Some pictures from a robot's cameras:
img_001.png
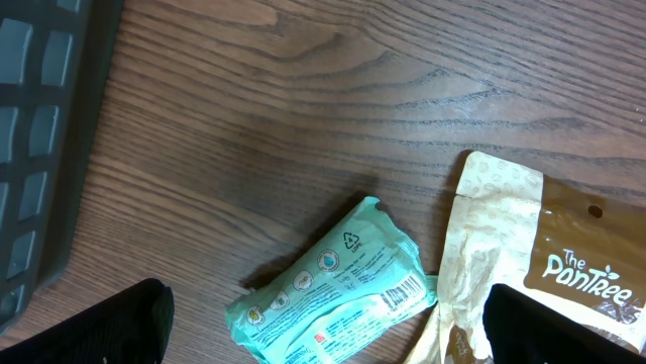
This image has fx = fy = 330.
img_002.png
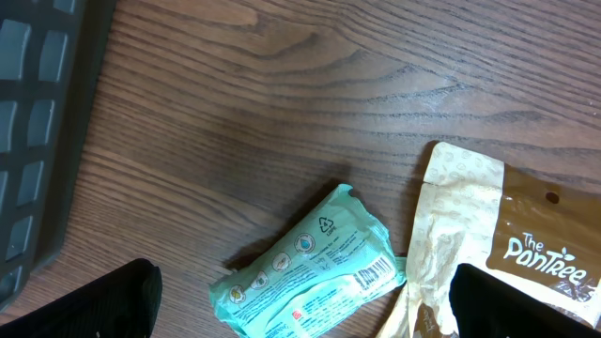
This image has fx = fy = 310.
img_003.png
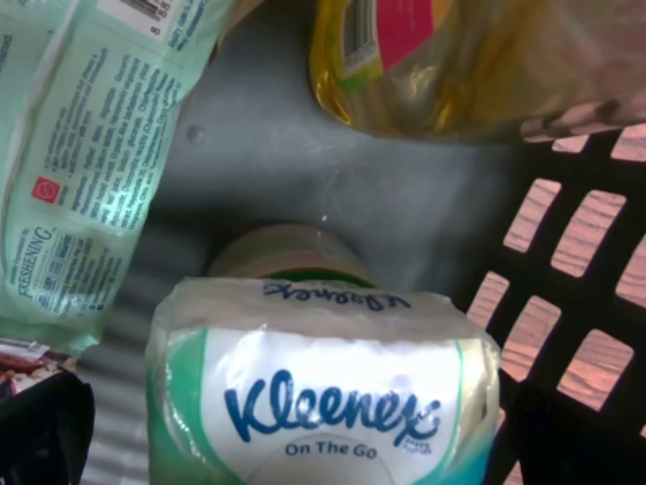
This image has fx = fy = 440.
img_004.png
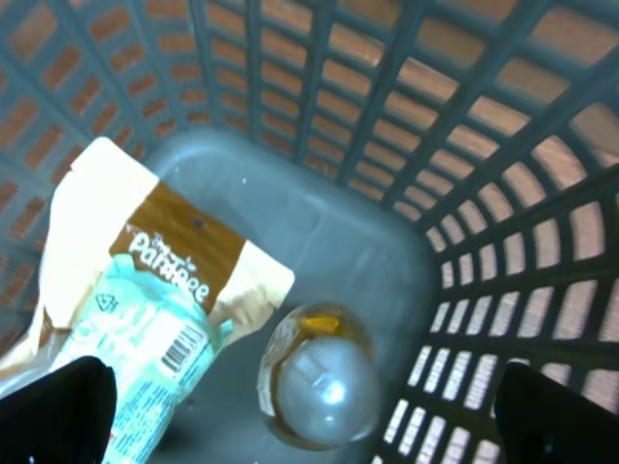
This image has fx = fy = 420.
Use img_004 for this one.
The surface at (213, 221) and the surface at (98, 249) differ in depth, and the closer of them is the surface at (98, 249).
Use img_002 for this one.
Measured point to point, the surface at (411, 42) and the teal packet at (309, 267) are 0.154 m apart.
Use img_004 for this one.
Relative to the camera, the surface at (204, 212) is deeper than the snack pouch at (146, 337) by 0.082 m.
